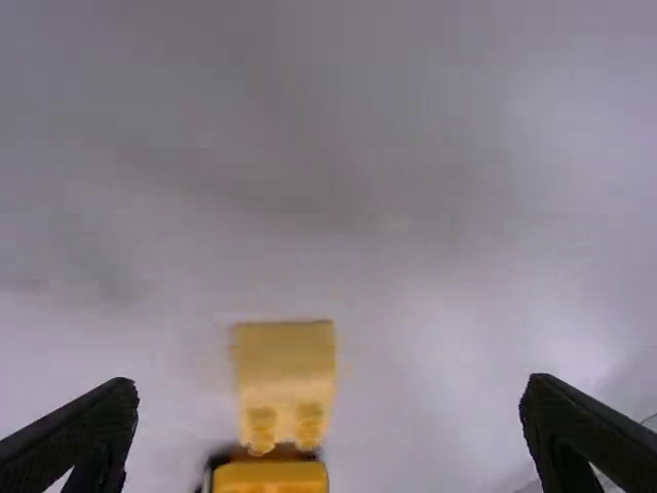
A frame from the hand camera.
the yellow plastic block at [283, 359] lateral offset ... Left 1.6 centimeters
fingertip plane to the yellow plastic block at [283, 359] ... 3.5 centimeters
